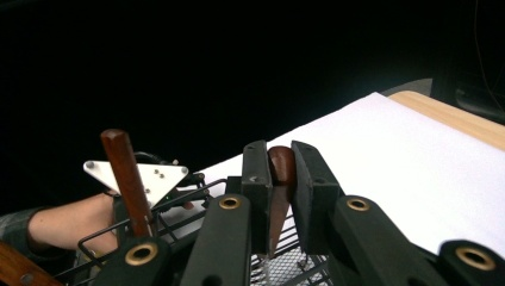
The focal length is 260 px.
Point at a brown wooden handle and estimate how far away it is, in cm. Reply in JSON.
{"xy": [116, 143], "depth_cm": 14.3}
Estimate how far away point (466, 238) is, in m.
0.260
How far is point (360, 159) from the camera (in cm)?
38.0
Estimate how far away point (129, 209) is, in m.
0.162
